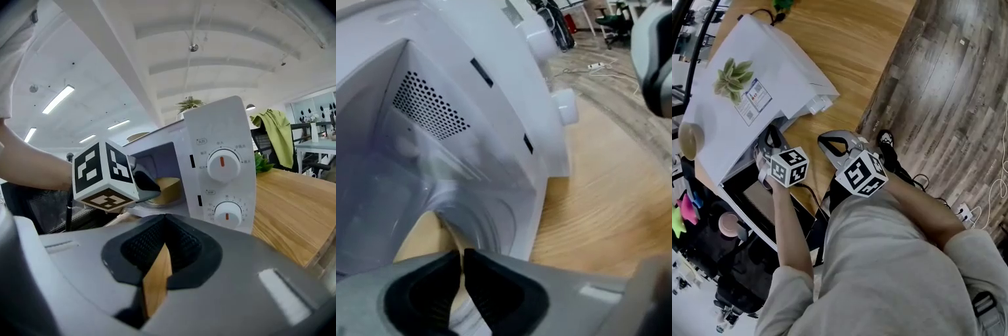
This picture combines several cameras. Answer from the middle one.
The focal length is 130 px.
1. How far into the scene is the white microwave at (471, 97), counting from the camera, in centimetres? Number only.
7.7
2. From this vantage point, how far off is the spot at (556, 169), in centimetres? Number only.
18.0
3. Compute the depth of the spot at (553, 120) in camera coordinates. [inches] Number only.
4.8
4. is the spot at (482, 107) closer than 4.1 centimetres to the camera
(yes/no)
No.
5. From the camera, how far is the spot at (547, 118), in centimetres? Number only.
12.2
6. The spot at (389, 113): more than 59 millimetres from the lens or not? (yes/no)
Yes.
